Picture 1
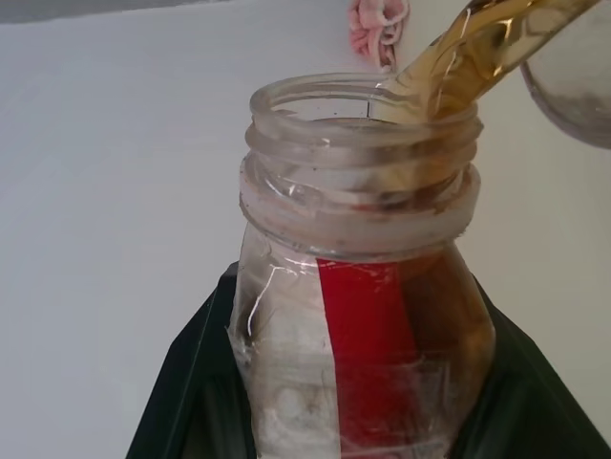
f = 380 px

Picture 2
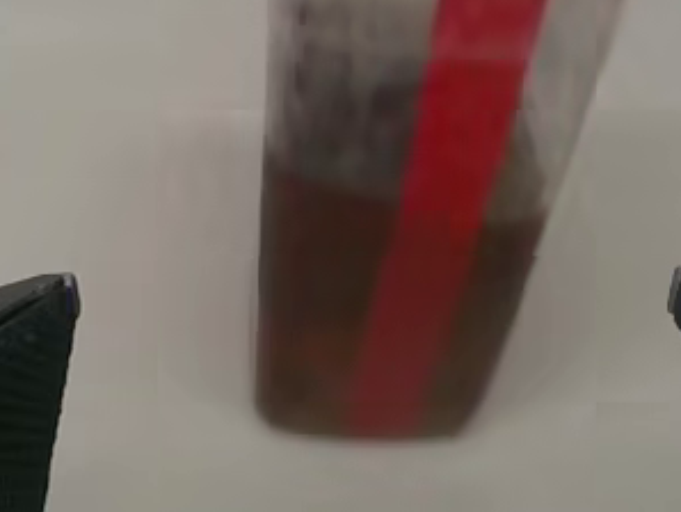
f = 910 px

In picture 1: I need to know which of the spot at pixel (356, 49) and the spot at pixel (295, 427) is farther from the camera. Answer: My answer is the spot at pixel (356, 49).
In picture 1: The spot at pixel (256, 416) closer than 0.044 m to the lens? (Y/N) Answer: N
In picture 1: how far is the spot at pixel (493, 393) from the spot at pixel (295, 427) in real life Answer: They're about 0.035 m apart.
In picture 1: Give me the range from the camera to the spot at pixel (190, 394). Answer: Somewhere near 0.059 m.
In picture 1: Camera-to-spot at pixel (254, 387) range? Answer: Maybe 0.065 m.
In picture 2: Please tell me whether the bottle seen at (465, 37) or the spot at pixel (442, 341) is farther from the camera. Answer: The spot at pixel (442, 341) is the farther one.
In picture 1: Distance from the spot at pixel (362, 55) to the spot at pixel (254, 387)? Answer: I'd say 0.682 m.
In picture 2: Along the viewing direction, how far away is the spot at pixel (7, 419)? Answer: Close to 0.078 m.
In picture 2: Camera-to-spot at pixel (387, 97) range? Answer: The depth is 0.116 m.
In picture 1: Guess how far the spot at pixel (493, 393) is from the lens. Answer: I'd estimate 0.064 m.
